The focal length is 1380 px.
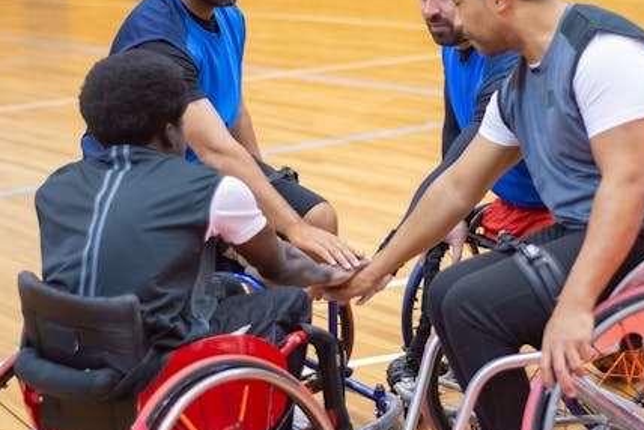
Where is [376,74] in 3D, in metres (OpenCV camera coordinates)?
(0.36, -0.93, 9.16)

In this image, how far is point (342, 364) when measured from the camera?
2945mm

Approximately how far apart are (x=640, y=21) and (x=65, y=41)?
4702mm

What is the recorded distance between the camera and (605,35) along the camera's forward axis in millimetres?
2395

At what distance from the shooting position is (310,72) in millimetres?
9391

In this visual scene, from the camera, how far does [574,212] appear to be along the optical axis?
8.30ft

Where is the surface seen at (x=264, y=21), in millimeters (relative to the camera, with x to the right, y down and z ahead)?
(-514, -1721, 12357)

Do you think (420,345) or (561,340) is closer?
(561,340)

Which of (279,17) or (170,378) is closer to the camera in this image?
(170,378)

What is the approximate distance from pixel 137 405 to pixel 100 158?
46cm

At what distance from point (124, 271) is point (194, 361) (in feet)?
0.64

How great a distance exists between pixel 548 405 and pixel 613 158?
43cm

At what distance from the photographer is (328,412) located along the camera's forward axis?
260 cm

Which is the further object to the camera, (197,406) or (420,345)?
(420,345)

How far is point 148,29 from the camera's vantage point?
3.45 meters

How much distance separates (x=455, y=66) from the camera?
134 inches

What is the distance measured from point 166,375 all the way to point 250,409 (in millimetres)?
181

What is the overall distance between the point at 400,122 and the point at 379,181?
1.46 metres

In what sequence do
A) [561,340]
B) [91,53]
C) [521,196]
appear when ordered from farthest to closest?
[91,53]
[521,196]
[561,340]

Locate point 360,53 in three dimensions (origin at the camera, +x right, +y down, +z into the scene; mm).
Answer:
(283, -1190, 10177)

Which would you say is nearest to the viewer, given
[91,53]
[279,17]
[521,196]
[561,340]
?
[561,340]

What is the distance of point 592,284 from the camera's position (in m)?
2.29

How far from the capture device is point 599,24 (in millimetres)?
2413
